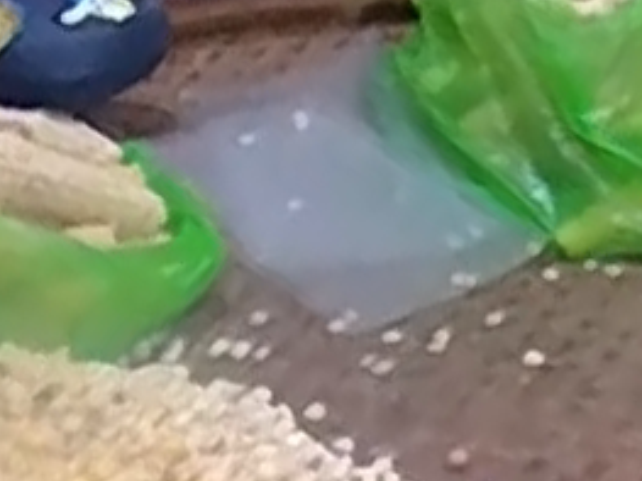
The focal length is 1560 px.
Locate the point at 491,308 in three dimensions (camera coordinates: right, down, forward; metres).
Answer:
(0.096, 0.039, 0.891)

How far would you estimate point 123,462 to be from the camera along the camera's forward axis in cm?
66.6

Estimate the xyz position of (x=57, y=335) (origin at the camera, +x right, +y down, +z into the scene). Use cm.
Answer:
(-13.6, 4.9, 80.2)

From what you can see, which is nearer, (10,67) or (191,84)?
(10,67)

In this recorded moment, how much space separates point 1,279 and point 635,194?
393 mm

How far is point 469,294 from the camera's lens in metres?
0.912

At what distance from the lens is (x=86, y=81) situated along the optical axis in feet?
3.252

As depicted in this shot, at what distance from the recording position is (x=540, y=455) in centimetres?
72.5

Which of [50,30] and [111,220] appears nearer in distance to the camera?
[111,220]

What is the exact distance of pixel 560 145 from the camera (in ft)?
3.211

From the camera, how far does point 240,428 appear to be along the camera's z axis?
0.677 meters

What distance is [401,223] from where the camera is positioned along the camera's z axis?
3.237 feet

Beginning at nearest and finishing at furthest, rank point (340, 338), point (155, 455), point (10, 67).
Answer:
1. point (155, 455)
2. point (340, 338)
3. point (10, 67)

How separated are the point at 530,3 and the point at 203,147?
232 millimetres

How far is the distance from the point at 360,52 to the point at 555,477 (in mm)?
531

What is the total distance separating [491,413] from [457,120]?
318mm

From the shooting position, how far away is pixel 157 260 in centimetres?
80.7

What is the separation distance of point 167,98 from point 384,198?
0.638 ft

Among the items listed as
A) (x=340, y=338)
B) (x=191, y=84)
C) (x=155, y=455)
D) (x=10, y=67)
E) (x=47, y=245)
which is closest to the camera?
(x=155, y=455)

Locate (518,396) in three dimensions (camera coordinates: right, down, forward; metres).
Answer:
(0.098, 0.077, 0.784)

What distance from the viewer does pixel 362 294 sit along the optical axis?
90.9 cm

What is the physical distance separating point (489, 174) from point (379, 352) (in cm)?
21.8
